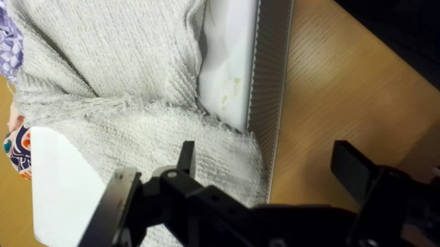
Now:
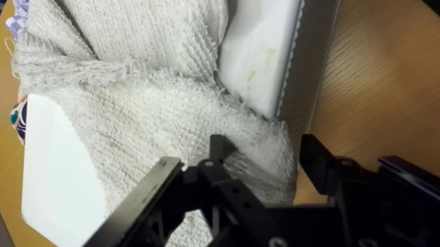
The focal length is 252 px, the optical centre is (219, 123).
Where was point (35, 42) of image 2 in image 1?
[35, 82]
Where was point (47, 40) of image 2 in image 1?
[45, 79]
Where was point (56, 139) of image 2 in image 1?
[62, 164]
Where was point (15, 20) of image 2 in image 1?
[0, 55]
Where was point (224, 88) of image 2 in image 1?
[205, 111]
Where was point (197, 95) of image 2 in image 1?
[184, 118]
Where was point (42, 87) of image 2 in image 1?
[46, 121]
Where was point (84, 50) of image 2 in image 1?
[82, 86]
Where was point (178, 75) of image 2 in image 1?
[168, 105]
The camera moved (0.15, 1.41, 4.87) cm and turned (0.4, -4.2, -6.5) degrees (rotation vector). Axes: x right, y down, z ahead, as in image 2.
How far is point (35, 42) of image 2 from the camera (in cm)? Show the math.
Match in image 1: (35, 82)
Lens distortion: small
Corrected for the turn = (35, 82) rotated by (-0.4, 4.2, 6.5) degrees = (67, 67)
Parallax in x = 67 - 35 = 32 px
Pixels from centre = 67 - 219 = -152 px
Depth = (focal length × move right - pixels from centre × move ahead) / parallax = (252 × 0.15 - (-152) × 4.87) / 32 = (37.8 - (-740.24)) / 32 = 778.04 / 32 = 24.3 cm
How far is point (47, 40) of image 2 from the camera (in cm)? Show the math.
Match in image 1: (45, 79)
Lens distortion: small
Corrected for the turn = (45, 79) rotated by (-0.4, 4.2, 6.5) degrees = (77, 65)
Parallax in x = 77 - 47 = 30 px
Pixels from centre = 77 - 219 = -142 px
Depth = (focal length × move right - pixels from centre × move ahead) / parallax = (252 × 0.15 - (-142) × 4.87) / 30 = (37.8 - (-691.54)) / 30 = 729.34 / 30 = 24.3 cm
